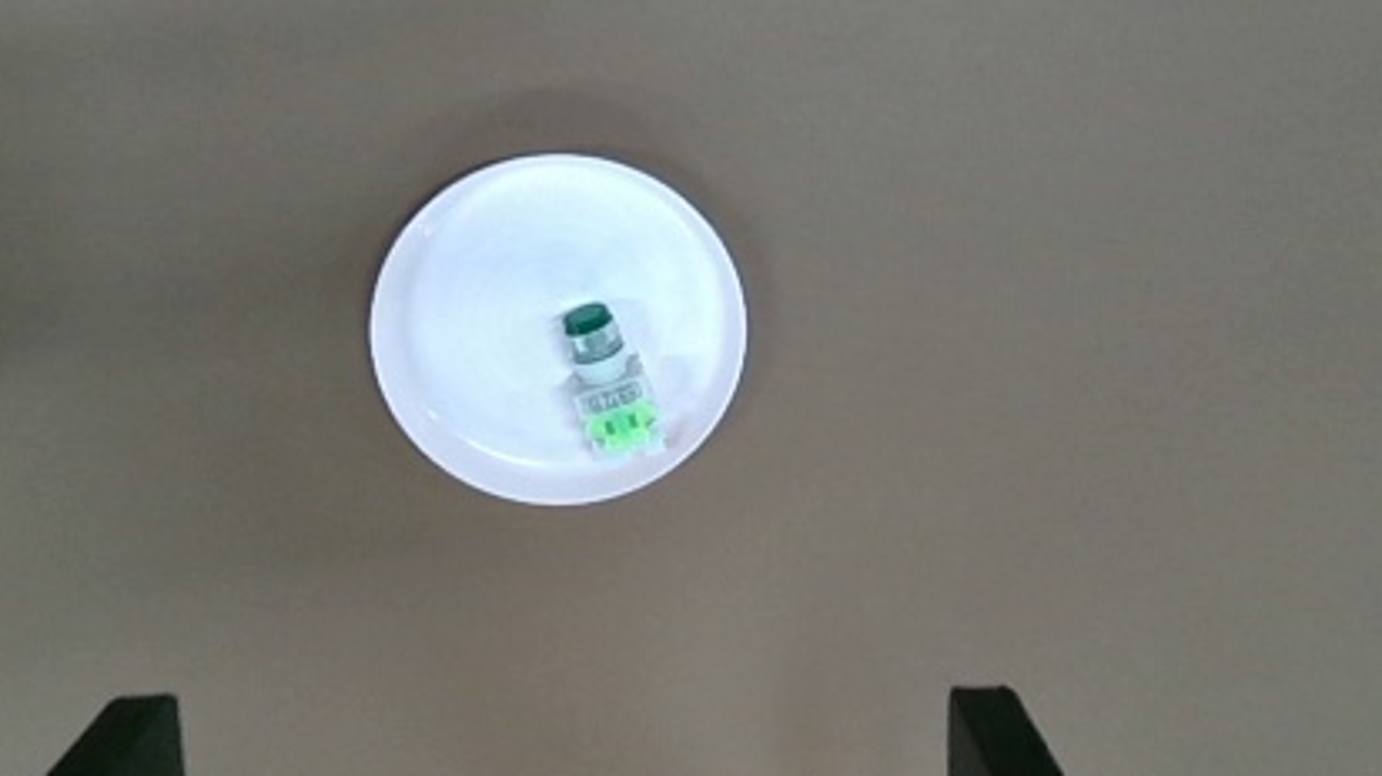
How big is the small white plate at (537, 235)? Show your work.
Physical size ≈ 18.3 cm
Edges: (373, 329), (744, 329)
Size in pixels = 744 - 373 = 371 px
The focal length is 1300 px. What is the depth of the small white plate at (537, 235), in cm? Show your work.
Depth = focal length * physical size / size in pixels = 1300 * 18.3 / 371 = 64.1 cm
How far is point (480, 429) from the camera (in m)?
0.662
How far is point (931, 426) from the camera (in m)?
0.683
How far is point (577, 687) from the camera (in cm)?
71.8
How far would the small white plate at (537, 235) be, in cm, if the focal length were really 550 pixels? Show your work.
Depth = focal length * physical size / size in pixels = 550 * 18.3 / 371 = 27.1 cm
